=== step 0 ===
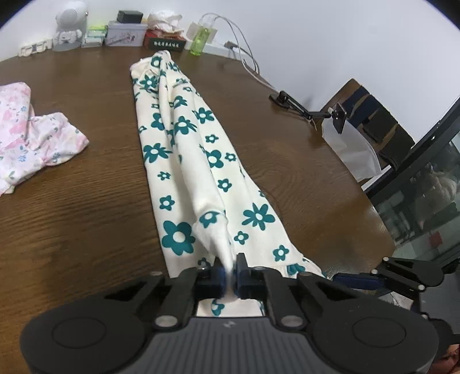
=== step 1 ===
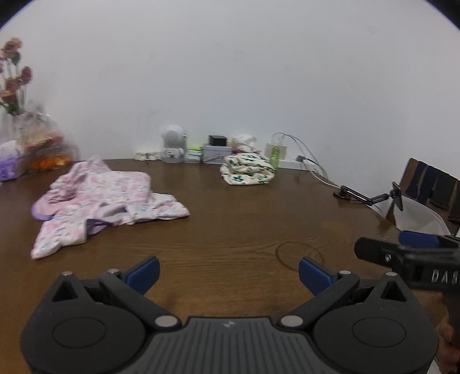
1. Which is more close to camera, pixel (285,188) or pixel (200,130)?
Pixel (285,188), I think.
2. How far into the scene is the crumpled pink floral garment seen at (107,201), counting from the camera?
Somewhere near 35.3 cm.
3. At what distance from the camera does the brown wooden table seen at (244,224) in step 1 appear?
Looks like 38.0 cm.
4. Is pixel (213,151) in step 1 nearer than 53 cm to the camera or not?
no
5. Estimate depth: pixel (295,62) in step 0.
It's about 75.0 cm away.
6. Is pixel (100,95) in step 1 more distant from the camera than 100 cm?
no
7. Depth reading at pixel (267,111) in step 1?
Roughly 75.9 cm from the viewpoint.
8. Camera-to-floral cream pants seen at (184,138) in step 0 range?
Maybe 19.4 cm.
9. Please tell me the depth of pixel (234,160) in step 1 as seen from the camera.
Pixel (234,160) in step 1 sits about 60.6 cm away.
